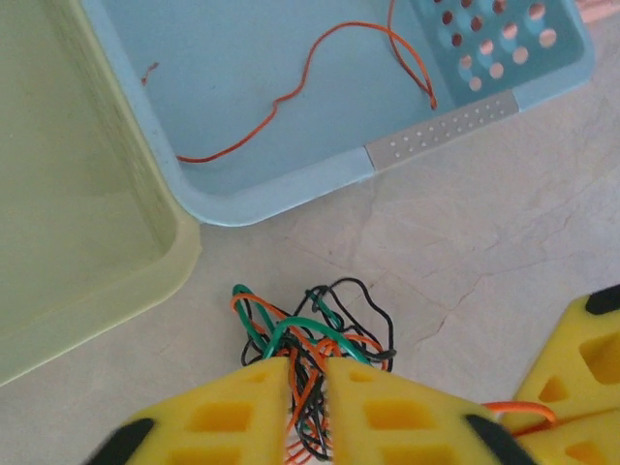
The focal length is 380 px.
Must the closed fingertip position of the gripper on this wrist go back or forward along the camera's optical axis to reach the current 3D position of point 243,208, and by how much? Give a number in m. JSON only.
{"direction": "forward", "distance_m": 0.021}

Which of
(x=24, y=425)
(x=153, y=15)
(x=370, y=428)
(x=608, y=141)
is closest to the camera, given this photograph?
(x=370, y=428)

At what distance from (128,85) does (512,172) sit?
257 mm

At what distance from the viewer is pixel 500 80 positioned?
0.221 m

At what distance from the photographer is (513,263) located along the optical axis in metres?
0.259

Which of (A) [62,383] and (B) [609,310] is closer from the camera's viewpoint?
(B) [609,310]

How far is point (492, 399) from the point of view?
0.783 ft

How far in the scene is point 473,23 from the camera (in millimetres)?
225

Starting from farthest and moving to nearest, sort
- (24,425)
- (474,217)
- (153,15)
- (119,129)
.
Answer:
(474,217), (153,15), (24,425), (119,129)

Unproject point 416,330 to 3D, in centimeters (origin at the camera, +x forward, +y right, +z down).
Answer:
(22.7, 6.7, 5.8)

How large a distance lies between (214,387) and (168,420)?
1.2cm

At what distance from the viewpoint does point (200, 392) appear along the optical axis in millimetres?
72

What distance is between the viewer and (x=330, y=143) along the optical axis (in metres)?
0.219

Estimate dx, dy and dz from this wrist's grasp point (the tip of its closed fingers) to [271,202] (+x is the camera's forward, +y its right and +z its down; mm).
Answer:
(25, -11, -45)

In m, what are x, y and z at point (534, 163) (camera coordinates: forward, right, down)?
(0.278, 0.170, -0.052)

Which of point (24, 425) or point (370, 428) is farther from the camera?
point (24, 425)

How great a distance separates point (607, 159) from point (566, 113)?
2.14 inches

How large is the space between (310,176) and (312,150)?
0.096 m

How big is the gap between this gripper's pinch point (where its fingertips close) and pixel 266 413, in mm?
29

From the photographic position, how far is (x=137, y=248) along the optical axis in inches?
7.09

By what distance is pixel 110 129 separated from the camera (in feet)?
0.570

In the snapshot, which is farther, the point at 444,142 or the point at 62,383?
the point at 62,383

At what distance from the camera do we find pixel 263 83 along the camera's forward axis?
209 mm

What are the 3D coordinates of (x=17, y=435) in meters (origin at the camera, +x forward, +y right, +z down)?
(0.156, -0.119, 0.084)

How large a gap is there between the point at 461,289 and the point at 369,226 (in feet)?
0.247

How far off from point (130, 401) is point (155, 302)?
0.096 meters

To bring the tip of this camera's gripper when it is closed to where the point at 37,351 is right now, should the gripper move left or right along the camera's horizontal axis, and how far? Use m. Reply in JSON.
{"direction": "left", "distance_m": 0.068}
